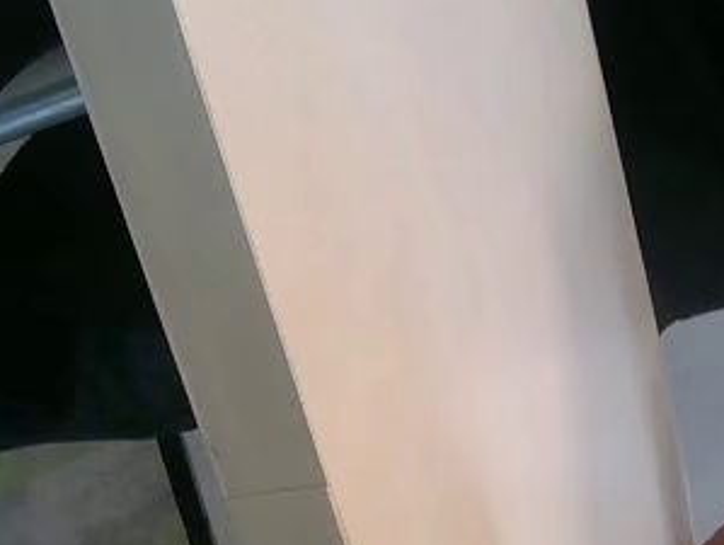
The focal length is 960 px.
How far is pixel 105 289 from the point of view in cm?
62.9

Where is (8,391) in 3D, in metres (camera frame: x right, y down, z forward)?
(-0.241, 0.082, 0.652)

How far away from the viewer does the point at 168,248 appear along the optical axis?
0.359 feet

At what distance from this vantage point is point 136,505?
4.329 ft

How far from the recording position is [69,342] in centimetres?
63.7

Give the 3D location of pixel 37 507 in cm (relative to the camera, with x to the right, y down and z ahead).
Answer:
(-39.4, 28.6, 114.5)

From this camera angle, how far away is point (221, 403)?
0.114m

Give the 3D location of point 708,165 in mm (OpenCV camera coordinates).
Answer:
(181, -55, 501)

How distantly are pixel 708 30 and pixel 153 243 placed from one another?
436mm

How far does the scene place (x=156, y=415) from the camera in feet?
2.186

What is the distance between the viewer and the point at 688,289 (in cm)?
55.3

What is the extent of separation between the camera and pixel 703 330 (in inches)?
46.14

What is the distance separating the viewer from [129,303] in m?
0.625
